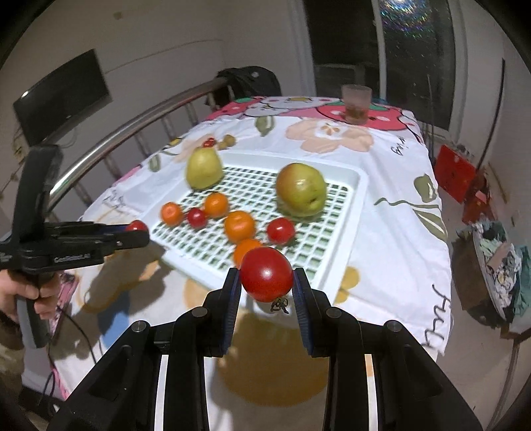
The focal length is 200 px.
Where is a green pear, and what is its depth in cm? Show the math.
Pixel: (301, 186)
Edge pixels: (301, 163), (301, 216)
Size in pixels = 216 − 163 = 53 px
Physical size ≈ 6.5 cm
Depth = focal length × physical size / size in pixels = 200 × 6.5 / 53 = 24.5 cm
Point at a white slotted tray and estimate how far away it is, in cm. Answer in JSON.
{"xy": [201, 253], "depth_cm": 25.1}
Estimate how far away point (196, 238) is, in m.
0.273
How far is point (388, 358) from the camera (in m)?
0.049
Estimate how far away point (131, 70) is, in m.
1.071
